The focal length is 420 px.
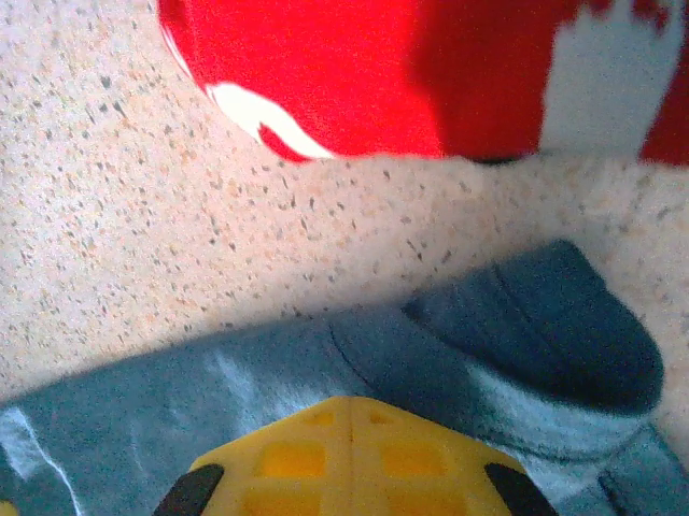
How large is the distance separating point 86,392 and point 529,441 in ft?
0.616

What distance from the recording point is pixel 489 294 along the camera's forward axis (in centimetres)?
10.9

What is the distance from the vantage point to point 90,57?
0.145 m

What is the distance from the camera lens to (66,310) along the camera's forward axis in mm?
189

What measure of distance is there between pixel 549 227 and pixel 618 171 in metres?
0.020

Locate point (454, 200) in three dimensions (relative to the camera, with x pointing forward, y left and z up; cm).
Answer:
(11.5, -3.0, 1.7)

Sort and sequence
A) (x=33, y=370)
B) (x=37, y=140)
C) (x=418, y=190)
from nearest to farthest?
(x=418, y=190) < (x=37, y=140) < (x=33, y=370)

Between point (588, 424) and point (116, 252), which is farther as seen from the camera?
point (116, 252)

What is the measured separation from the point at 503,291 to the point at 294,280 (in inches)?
2.61

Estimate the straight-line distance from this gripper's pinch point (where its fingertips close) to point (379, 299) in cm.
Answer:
4.6

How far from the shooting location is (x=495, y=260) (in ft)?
0.378

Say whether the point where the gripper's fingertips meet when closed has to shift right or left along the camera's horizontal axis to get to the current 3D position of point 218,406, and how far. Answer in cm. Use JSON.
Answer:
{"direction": "left", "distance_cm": 4.8}

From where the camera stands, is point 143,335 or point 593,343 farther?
point 143,335

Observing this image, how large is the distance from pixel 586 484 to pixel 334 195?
10.4 cm

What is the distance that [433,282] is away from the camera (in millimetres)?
123

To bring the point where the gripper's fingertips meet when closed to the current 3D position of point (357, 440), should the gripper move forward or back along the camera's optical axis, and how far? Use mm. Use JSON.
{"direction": "back", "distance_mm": 23}

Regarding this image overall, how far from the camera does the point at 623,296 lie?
0.107m

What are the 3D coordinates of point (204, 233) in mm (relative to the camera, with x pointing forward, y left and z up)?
(149, 50, 10)

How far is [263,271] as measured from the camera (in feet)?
0.473

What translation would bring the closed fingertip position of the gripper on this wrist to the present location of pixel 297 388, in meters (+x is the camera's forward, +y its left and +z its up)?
(0.037, 0.016, -0.004)

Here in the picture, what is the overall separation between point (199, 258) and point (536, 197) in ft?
0.369

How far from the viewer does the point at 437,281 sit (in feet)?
0.403

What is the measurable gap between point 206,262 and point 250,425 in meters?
0.059

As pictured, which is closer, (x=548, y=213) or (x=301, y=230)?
(x=548, y=213)

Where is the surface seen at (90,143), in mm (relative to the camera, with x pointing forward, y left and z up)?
(156, 95, 44)

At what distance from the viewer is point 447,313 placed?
0.113 m

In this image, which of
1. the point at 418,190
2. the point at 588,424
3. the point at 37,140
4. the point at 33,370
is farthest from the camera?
the point at 33,370
